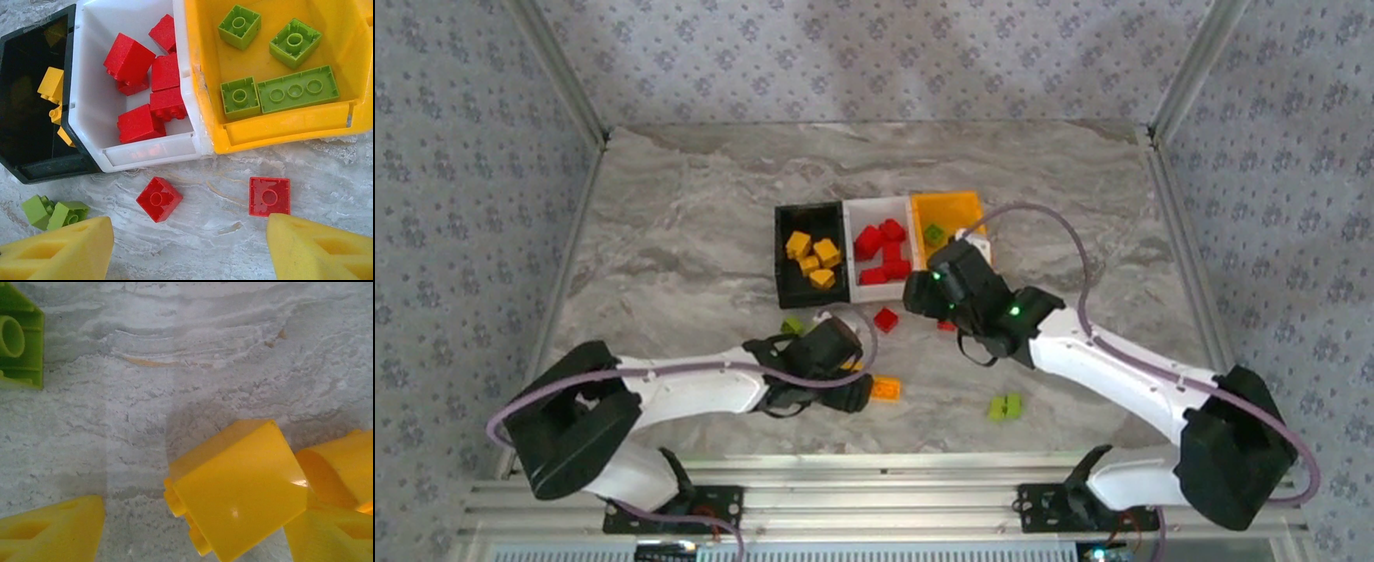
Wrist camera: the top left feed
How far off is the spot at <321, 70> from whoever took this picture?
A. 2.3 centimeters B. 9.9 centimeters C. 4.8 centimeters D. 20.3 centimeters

D.

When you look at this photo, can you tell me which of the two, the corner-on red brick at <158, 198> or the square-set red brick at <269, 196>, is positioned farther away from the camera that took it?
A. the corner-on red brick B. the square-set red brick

A.

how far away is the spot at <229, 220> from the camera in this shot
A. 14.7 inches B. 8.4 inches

B.

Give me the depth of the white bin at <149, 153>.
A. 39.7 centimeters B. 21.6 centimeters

B.

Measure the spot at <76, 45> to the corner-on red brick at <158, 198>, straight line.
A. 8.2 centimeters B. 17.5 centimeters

B.

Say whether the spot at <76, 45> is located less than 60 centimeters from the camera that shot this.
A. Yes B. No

A.

